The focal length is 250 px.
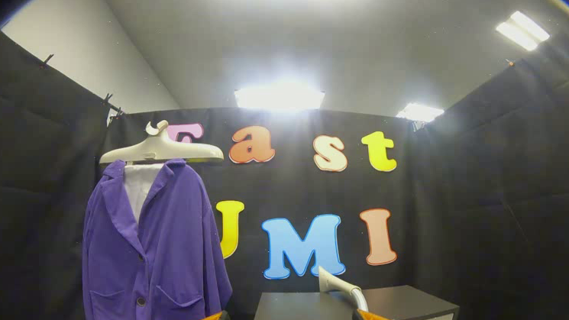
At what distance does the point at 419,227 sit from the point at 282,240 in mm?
677

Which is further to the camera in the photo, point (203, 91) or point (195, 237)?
point (203, 91)

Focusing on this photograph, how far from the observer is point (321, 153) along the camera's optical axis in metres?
1.266

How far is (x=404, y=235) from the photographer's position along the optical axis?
1.067 meters

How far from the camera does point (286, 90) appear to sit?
341.5 centimetres

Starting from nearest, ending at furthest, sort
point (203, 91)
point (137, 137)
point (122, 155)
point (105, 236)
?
1. point (105, 236)
2. point (122, 155)
3. point (137, 137)
4. point (203, 91)

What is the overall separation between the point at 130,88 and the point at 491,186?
2.767 metres

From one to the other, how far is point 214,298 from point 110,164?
1.581ft

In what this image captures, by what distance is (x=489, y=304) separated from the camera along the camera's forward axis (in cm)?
53.9

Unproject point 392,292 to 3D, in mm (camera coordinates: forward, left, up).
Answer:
(612, -336, -449)

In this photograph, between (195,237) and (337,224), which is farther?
(337,224)

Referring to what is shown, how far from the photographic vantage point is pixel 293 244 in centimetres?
100.0

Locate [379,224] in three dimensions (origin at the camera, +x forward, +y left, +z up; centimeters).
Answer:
(108.8, -45.1, -33.4)

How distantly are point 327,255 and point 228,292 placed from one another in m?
0.567

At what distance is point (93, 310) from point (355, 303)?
711mm

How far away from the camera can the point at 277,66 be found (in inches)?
114.01

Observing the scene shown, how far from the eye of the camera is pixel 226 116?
1.319 metres

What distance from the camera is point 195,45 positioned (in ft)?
7.751

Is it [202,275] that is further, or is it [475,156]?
[475,156]

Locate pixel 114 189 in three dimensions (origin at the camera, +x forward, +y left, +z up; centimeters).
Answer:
(51.6, 42.0, -5.8)

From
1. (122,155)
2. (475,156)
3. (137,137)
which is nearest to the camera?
(122,155)

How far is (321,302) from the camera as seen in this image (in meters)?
0.570

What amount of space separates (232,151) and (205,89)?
2.464 metres
